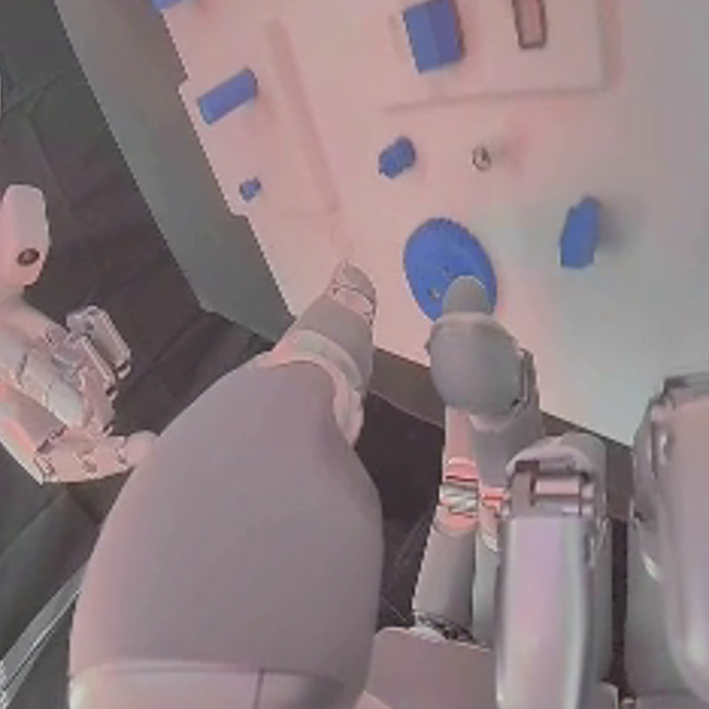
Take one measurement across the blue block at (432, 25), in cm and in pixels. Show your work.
Physical size ≈ 1.9 cm
Edge pixels: (427, 2), (442, 64)
Size in pixels = √((442 − 427)² + (64 − 2)²) = 64 px
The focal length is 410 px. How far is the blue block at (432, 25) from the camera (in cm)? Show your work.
Depth = focal length × physical size ÷ size in pixels = 410 × 1.9 ÷ 64 = 12.2 cm
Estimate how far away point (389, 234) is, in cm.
25.0
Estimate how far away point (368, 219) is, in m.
0.26
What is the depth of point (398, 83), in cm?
16.7
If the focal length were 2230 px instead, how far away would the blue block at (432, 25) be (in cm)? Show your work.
Depth = focal length × physical size ÷ size in pixels = 2230 × 1.9 ÷ 64 = 66.2 cm
